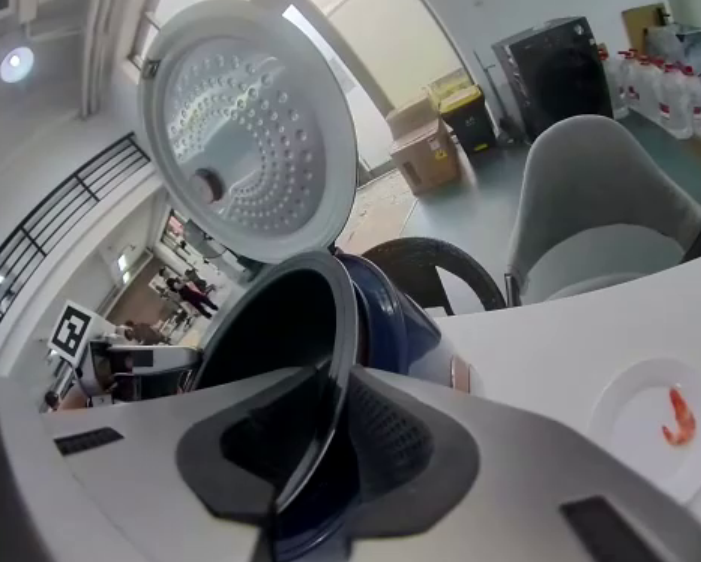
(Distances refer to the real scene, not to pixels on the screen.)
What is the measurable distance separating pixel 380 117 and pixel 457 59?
110.3 centimetres

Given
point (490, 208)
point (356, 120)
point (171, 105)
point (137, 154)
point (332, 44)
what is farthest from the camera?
point (137, 154)

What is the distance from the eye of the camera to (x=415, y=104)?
1.780 m

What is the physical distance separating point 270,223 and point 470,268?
492 mm

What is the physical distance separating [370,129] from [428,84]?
0.898 m

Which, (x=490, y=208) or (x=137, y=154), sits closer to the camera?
(x=490, y=208)

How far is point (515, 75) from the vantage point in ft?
3.529

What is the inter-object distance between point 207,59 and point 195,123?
69 mm

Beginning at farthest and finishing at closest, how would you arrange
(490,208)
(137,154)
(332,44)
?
(137,154), (332,44), (490,208)

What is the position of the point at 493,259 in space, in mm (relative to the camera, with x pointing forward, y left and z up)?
(1235, -838, 113)

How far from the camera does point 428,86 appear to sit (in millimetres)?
1948

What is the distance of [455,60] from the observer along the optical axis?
1647 mm

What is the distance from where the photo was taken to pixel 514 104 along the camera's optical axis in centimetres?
142.4

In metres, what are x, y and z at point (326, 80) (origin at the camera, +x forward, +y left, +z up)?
(0.112, 0.013, 0.126)

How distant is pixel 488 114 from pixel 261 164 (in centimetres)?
239.9

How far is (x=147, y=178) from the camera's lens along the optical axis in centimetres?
308.0

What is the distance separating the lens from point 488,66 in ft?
4.306

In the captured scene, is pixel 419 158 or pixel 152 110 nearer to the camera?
pixel 152 110

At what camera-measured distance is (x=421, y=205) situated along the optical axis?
1975mm

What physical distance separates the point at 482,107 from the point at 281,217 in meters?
2.341

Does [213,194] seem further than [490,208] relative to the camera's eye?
No

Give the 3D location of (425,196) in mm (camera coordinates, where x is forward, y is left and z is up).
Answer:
(2030, -721, 789)

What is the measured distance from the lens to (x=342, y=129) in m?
0.136
